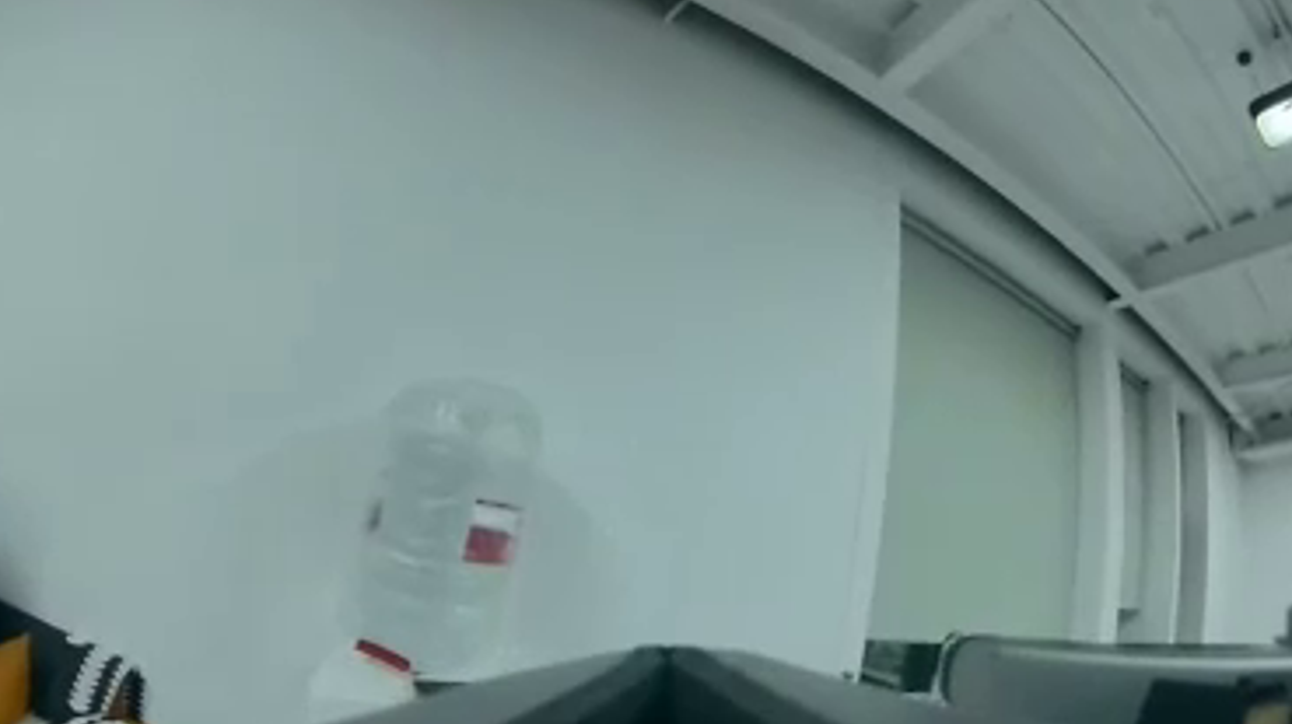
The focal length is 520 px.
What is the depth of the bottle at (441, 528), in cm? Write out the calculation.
True size ~ 23.3 cm
Opposite edges: (368, 515), (517, 542)
Size in the image = sqrt((517 - 368)**2 + (542 - 515)**2) = 151 px
Distance from the camera = focal length * true size / size in the image = 520 * 23.3 / 151 = 80.2 cm
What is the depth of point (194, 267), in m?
0.870
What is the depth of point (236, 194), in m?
0.926
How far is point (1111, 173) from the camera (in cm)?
179.4
